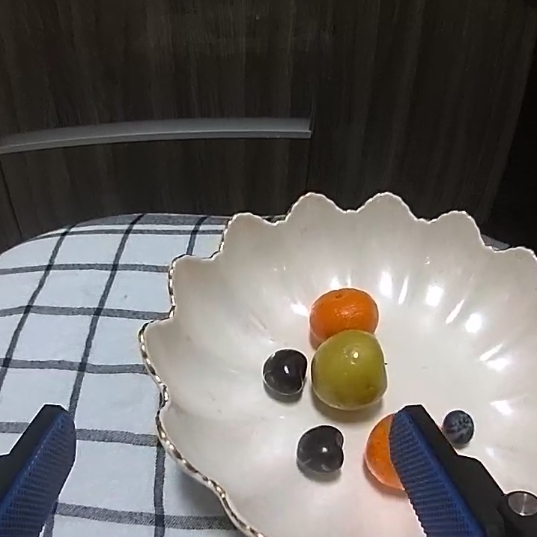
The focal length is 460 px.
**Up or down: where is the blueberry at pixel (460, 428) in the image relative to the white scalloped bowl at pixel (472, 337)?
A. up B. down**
B

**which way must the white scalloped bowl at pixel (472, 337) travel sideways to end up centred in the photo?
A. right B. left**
B

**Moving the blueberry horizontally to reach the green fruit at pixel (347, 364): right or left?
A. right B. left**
B

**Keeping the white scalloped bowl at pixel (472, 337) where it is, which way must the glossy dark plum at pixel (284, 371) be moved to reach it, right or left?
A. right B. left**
A

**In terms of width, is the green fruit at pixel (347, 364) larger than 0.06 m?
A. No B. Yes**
A

